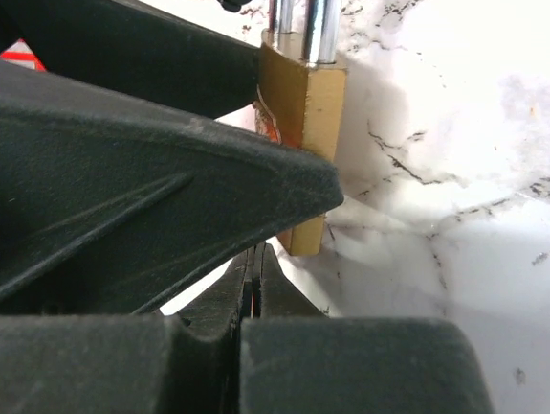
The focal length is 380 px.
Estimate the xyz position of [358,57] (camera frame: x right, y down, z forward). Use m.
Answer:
(0.026, -0.047, 0.118)

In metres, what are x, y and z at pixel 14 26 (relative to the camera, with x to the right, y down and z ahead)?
(-0.083, -0.058, 0.118)

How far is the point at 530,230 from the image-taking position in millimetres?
83

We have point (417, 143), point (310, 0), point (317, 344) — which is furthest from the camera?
point (417, 143)

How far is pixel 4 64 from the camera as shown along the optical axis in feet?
0.199

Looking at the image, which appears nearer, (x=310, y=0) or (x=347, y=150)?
(x=310, y=0)

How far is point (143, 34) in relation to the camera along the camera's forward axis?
0.408 feet

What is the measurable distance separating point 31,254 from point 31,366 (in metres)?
0.050

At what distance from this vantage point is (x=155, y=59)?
0.130 m

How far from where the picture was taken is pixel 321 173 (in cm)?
8.4

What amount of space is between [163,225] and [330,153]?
42 millimetres

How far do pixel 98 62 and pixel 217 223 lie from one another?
3.25 inches

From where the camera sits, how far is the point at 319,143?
0.284 feet

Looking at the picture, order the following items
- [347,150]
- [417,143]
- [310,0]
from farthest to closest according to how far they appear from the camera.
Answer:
[347,150] > [417,143] > [310,0]

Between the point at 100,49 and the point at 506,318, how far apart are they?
14.4 centimetres

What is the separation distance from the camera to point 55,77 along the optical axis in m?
0.065

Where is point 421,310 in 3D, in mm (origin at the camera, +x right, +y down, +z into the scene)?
(43, 30, 109)

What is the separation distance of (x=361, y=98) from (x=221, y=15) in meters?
0.106

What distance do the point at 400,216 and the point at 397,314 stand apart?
0.031 meters

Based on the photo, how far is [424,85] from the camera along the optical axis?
10.1 cm

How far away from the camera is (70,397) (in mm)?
30

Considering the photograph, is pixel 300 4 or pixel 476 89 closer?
pixel 476 89

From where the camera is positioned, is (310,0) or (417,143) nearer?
(310,0)
